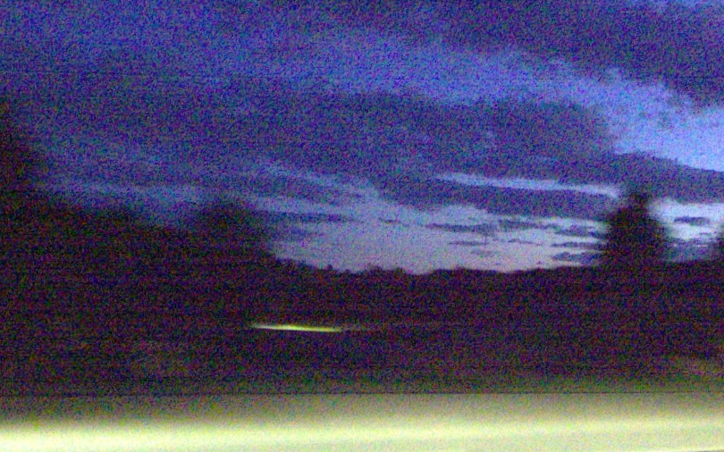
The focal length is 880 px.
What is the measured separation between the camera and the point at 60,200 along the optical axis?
152 feet

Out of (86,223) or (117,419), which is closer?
(117,419)

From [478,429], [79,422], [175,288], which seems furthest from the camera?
[175,288]

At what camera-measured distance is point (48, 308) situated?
39.3 meters

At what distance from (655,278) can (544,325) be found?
11.3 metres

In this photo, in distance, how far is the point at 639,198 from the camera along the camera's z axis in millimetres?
50921

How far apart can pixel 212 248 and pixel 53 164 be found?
11309 millimetres

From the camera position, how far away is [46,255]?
137 ft

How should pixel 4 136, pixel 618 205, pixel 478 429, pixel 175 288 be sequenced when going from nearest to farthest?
pixel 478 429 < pixel 4 136 < pixel 175 288 < pixel 618 205

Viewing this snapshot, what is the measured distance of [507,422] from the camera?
10.7 m

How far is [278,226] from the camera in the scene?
182 feet

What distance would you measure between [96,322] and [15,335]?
4.92 m

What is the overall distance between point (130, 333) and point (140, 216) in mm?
9228

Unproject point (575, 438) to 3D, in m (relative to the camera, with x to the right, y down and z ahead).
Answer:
(2.75, 2.62, 10.96)

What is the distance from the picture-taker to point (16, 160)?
146 ft

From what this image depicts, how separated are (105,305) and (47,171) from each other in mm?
8148

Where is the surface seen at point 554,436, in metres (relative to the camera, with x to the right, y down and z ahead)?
(2.48, 2.59, 10.93)

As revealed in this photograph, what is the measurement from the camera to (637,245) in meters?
49.4

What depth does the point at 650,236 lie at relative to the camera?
50879 millimetres

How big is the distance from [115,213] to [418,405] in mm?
41576

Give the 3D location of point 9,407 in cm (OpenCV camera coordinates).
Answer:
(-327, 166, 864)

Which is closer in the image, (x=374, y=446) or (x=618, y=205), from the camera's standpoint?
(x=374, y=446)

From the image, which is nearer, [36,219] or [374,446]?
[374,446]
